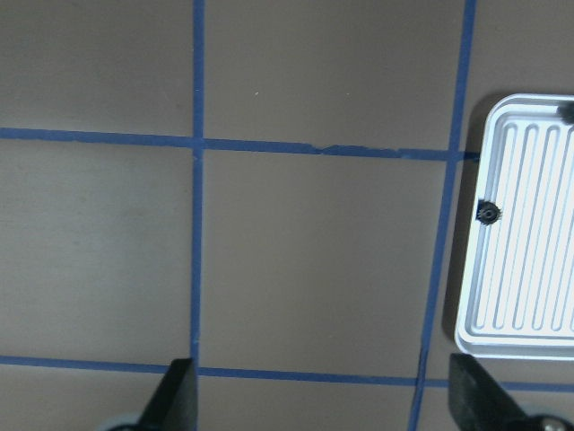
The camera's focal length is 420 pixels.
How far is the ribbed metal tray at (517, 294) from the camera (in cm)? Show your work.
Actual size ≈ 26.5 cm
Edges: (514, 95), (514, 356)
Apparent size = 356 - 95 = 261 px
Distance from the camera = focal length × actual size / apparent size = 420 × 26.5 / 261 = 42.6 cm
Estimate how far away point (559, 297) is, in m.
0.42
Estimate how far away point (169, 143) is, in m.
0.39
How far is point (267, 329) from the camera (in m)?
0.44
